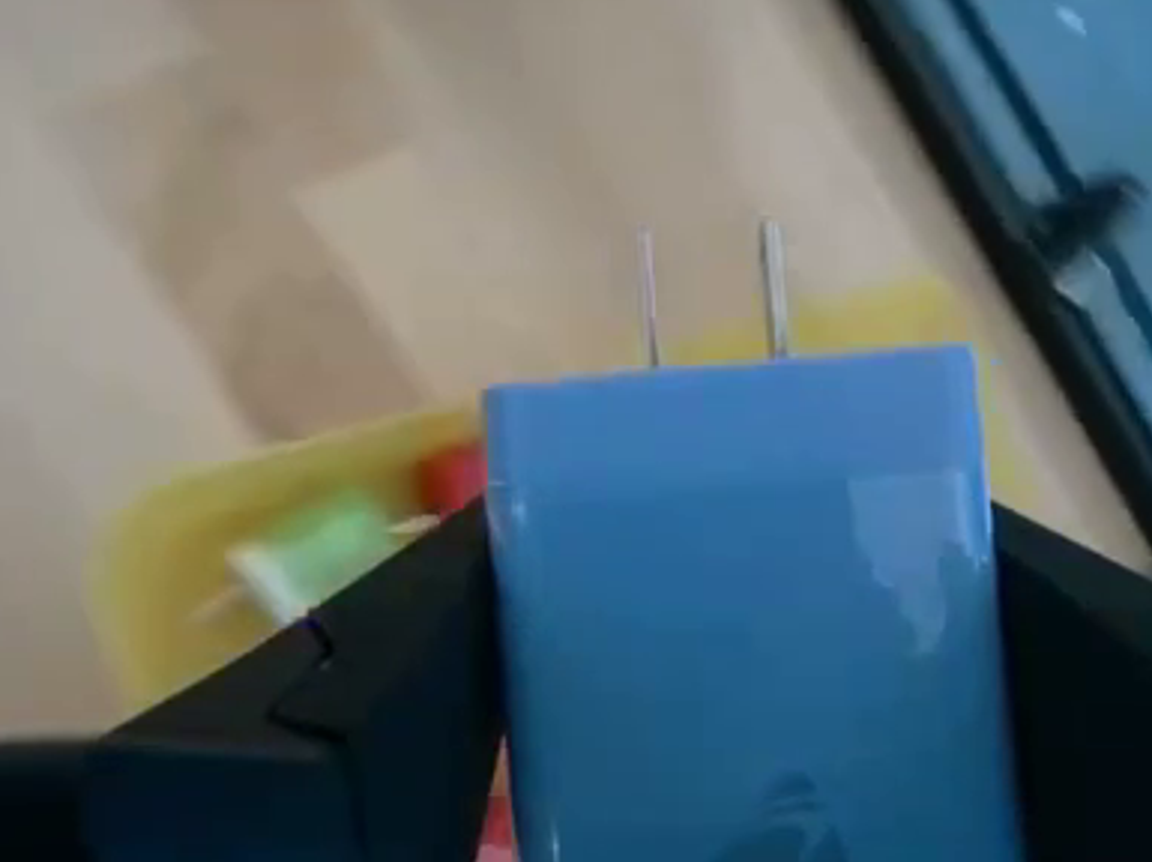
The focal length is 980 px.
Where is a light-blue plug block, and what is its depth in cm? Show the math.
Position in the image: (737, 507)
Edge pixels: (505, 669), (997, 627)
Apparent span = sqrt((997 - 505)^2 + (669 - 627)^2) = 494 px
Physical span: about 4.2 cm
Depth = focal length * physical span / apparent span = 980 * 4.2 / 494 = 8.3 cm
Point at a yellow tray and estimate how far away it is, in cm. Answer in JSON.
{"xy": [160, 573], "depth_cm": 24.8}
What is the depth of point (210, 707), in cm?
6.1
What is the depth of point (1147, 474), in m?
0.424
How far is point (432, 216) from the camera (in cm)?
30.3
